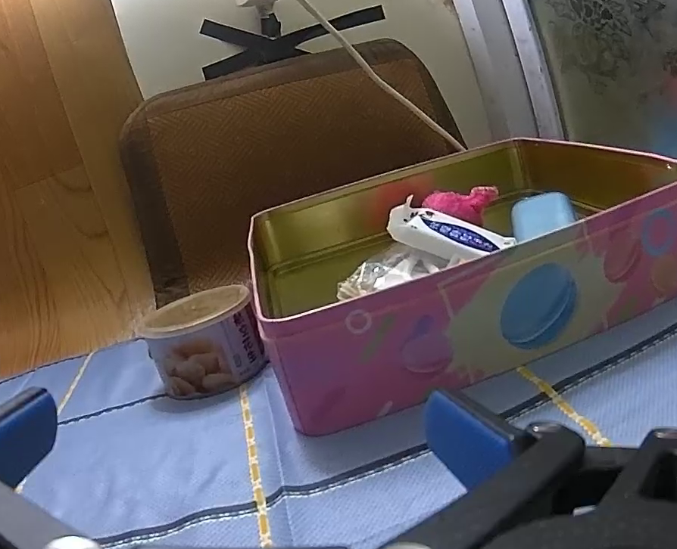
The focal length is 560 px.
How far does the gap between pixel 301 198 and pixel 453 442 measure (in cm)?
46.2

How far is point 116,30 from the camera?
0.549 meters

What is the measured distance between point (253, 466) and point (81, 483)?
11.0 cm

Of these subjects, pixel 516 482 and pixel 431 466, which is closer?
pixel 516 482

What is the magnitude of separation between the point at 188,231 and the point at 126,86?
0.585 feet

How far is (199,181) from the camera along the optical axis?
1.907 ft

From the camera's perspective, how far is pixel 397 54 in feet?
2.019

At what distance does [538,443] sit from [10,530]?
79 mm

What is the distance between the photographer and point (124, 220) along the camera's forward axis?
60.0cm

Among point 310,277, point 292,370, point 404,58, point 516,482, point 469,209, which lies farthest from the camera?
point 404,58

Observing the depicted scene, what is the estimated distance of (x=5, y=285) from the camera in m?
0.572

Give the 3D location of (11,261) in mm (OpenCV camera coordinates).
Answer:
(-371, -14, 570)

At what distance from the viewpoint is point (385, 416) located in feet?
0.972

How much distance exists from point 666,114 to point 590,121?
0.125m

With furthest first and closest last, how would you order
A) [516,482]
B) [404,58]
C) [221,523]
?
1. [404,58]
2. [221,523]
3. [516,482]

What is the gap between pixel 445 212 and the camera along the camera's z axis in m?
0.480

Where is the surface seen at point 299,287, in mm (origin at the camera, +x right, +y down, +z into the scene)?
(-36, 12, 523)

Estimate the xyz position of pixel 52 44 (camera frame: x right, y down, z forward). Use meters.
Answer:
(-0.308, -0.258, 0.530)

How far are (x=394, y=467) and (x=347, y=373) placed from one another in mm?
56

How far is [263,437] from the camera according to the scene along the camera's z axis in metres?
0.305

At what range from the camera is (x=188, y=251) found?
23.26 inches

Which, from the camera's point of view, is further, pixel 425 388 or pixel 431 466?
pixel 425 388

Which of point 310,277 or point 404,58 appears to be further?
point 404,58
